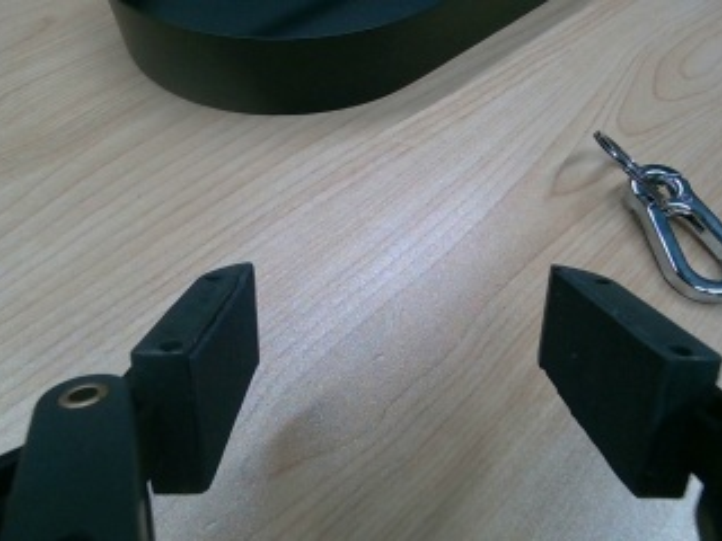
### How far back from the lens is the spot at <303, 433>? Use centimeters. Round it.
About 12 centimeters.

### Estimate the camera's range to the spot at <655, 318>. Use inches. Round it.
About 3 inches.

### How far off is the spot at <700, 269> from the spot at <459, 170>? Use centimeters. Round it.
About 8 centimeters.

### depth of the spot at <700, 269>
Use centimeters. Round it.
About 15 centimeters.

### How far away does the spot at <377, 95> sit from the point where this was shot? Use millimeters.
About 190 millimeters.

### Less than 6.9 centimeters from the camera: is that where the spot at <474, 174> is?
No.

